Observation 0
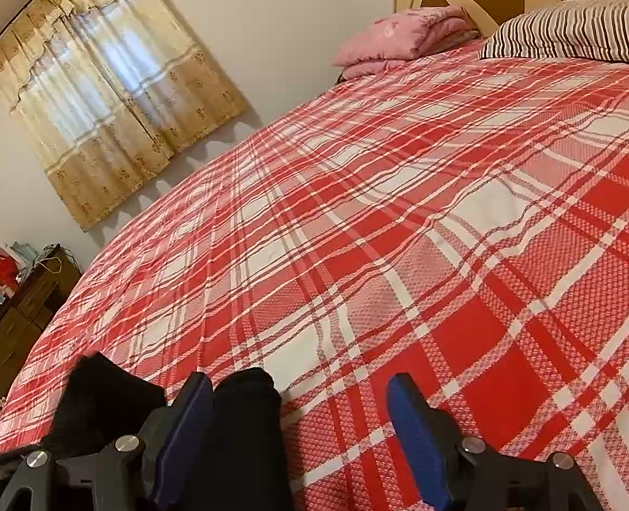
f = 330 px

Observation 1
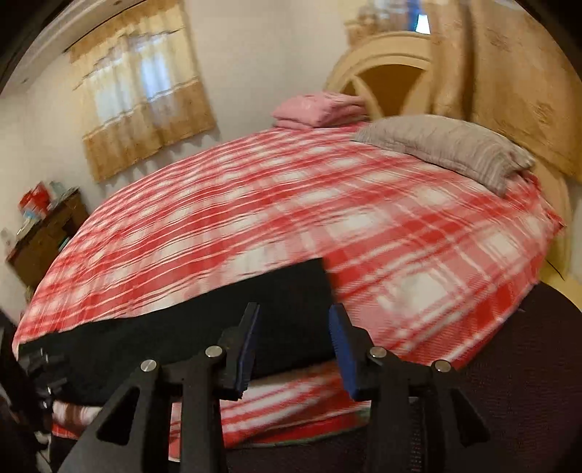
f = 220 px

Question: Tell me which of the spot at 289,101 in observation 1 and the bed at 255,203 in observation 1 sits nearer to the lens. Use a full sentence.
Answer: Of the spot at 289,101 in observation 1 and the bed at 255,203 in observation 1, nearest the camera position is the bed at 255,203 in observation 1.

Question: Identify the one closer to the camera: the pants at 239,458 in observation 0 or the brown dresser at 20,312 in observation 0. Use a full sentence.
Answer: Of the pants at 239,458 in observation 0 and the brown dresser at 20,312 in observation 0, the one in front from the camera's view is the pants.

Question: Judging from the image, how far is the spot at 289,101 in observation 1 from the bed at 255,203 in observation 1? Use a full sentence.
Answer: The bed at 255,203 in observation 1 lies at a distance from the spot at 289,101 in observation 1 of about 117.3 centimeters.

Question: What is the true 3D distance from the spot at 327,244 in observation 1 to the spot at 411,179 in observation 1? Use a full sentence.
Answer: As the crow flies, the spot at 327,244 in observation 1 to the spot at 411,179 in observation 1 is 30.1 centimeters.

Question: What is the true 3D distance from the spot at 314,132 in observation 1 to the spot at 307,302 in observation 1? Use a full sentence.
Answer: The Euclidean distance from the spot at 314,132 in observation 1 to the spot at 307,302 in observation 1 measures 101.3 centimeters.

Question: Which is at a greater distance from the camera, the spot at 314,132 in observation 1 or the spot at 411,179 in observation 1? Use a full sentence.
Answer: Between the spot at 314,132 in observation 1 and the spot at 411,179 in observation 1, the more distant from the lens is the spot at 314,132 in observation 1.

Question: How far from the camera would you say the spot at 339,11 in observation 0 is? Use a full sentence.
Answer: The depth at the spot at 339,11 in observation 0 is 189.3 centimeters.

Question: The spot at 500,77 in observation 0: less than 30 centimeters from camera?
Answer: no

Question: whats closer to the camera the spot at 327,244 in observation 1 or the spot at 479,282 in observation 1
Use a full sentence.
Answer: Of the spot at 327,244 in observation 1 and the spot at 479,282 in observation 1, the camera is closer to the spot at 479,282 in observation 1.

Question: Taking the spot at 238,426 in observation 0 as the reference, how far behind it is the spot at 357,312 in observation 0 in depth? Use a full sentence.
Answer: Along the viewing axis, the spot at 357,312 in observation 0 lies beyond the spot at 238,426 in observation 0 by 4.1 centimeters.

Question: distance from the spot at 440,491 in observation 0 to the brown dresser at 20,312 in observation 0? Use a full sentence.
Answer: The spot at 440,491 in observation 0 and the brown dresser at 20,312 in observation 0 are 236.0 centimeters apart.

